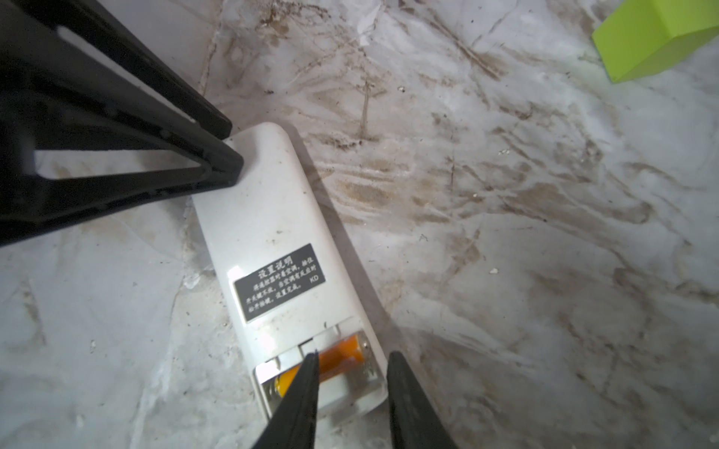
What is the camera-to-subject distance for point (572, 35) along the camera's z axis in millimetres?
144

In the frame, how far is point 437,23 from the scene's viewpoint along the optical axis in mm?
149

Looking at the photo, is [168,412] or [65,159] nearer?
[168,412]

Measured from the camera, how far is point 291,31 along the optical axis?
6.00 inches

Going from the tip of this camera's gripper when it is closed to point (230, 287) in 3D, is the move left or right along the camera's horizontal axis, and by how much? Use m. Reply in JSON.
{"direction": "left", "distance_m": 0.052}

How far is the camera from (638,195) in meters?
0.127

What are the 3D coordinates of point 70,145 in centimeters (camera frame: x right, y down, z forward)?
(-11.9, -3.0, 10.6)

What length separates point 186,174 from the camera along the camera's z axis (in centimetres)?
10.2

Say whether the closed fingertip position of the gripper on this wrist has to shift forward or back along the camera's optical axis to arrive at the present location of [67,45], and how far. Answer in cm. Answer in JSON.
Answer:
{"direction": "back", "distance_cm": 3.0}

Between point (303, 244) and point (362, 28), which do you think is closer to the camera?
point (303, 244)

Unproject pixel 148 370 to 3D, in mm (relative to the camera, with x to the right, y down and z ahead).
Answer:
(-100, 68, 123)

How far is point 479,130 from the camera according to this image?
0.136 meters

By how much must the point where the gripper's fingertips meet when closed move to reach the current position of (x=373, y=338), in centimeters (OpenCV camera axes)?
(1.0, -0.4, 1.3)

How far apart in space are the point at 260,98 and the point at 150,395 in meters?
0.153

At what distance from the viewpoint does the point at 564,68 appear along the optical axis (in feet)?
0.461

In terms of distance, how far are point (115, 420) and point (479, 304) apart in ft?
0.591

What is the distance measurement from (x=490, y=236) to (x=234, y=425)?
148 mm

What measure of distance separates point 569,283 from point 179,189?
0.180 meters

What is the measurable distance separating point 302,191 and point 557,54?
16.0 centimetres

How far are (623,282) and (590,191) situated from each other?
1.71 inches

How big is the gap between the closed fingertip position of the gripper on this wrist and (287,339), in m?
0.029

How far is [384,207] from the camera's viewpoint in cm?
13.1

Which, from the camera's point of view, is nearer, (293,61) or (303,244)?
(303,244)

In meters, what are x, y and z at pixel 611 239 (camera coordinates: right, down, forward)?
(0.127, 0.008, 0.124)

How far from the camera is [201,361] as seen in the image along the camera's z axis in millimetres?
122
